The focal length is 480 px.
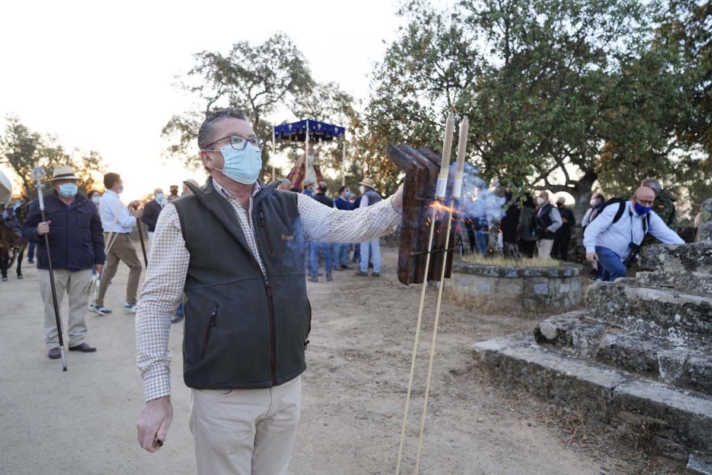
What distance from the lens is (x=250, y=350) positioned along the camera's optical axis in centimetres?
188

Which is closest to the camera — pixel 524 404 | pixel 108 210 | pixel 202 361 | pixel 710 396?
pixel 202 361

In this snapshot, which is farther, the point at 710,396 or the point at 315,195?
the point at 315,195

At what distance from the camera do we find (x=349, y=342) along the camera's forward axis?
6.31 m

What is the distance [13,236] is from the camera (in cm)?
1162

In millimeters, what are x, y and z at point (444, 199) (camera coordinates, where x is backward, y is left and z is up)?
(-1942, -362, 154)

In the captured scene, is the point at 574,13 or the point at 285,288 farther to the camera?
the point at 574,13

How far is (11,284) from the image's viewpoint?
34.4 feet

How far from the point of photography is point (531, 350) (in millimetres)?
4707

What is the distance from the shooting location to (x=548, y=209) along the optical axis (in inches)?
413

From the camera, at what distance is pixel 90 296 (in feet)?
29.8

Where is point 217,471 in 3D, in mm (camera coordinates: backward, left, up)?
(-1934, 563, -951)

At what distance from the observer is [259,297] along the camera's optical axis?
1907 millimetres

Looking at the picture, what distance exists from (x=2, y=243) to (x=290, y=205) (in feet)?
38.5

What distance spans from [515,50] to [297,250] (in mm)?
8881

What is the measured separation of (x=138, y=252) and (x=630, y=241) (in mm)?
16812

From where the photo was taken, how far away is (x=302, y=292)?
208 centimetres

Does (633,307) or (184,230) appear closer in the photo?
(184,230)

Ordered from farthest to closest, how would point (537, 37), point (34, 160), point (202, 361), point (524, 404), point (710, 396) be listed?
point (34, 160) > point (537, 37) > point (524, 404) > point (710, 396) > point (202, 361)

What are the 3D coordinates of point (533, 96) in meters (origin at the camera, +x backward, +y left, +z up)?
(-8.91, -3.32, 2.64)

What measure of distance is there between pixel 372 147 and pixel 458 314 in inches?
155

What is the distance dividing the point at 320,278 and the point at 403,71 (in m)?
5.18

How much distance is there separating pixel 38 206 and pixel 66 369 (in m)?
1.90
